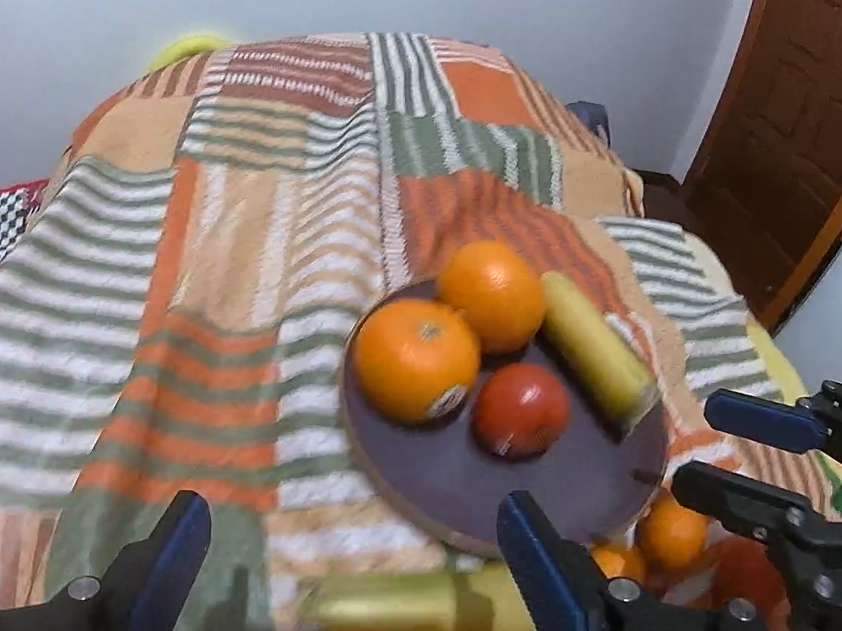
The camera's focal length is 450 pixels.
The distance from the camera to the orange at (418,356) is 8 inches.
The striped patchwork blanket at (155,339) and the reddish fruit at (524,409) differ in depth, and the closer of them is the reddish fruit.
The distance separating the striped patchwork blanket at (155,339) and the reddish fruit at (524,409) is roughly 8 inches.
